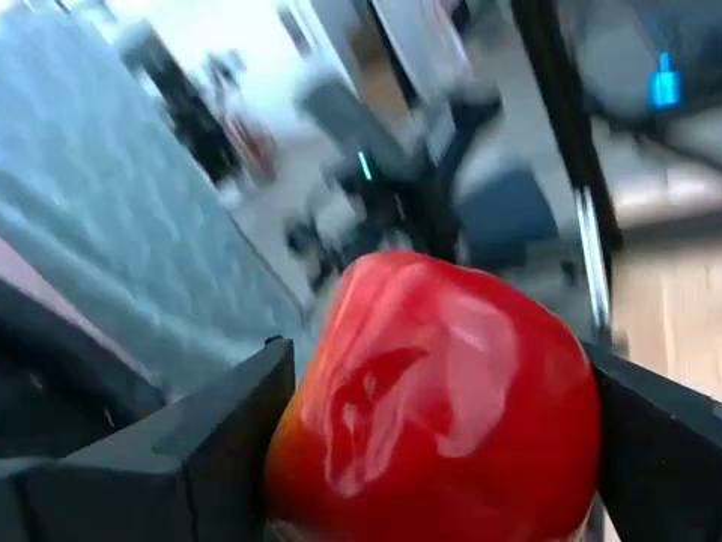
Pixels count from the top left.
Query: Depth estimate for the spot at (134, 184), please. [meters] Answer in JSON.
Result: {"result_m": 1.953}
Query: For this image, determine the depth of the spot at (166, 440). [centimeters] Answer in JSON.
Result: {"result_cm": 6.4}
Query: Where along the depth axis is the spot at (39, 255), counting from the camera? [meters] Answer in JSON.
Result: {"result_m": 1.653}
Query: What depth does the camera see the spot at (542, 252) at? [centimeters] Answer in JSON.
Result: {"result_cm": 69.4}
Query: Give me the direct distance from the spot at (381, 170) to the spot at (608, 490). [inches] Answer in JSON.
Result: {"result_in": 25.1}
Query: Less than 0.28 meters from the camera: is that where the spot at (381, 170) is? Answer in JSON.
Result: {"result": false}
